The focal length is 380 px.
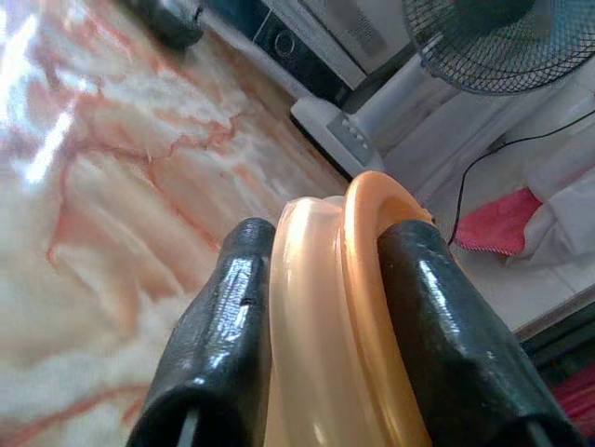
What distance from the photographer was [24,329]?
0.431ft

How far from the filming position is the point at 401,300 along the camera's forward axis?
7.3 centimetres

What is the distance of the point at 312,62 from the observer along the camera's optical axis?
917 millimetres

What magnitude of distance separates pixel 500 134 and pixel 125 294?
2.785 ft

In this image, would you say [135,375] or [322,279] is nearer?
[322,279]

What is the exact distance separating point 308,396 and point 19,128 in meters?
0.210

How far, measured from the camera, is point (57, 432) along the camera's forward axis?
0.389 ft

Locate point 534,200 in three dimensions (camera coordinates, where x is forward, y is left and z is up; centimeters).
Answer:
(73.6, -46.0, 4.7)

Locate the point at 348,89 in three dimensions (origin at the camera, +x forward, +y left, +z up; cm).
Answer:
(99.4, -12.5, 35.6)

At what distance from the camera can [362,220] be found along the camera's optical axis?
0.087m

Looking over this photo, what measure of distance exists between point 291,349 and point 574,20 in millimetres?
697

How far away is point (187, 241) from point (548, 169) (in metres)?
0.753

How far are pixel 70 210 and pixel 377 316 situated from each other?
0.169 m

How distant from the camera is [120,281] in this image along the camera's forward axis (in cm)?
17.5

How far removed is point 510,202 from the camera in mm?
760

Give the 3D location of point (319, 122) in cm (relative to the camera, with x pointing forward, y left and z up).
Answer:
(64.2, -3.2, 17.4)

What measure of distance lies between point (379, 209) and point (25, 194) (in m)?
0.160

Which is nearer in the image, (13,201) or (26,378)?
(26,378)

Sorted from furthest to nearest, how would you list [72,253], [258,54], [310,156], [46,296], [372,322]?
[258,54]
[310,156]
[72,253]
[46,296]
[372,322]

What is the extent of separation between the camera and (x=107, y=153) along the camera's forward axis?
230 mm

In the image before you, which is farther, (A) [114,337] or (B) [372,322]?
(A) [114,337]

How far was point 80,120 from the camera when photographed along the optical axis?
232mm

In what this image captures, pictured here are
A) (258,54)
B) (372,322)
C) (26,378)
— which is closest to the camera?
(372,322)
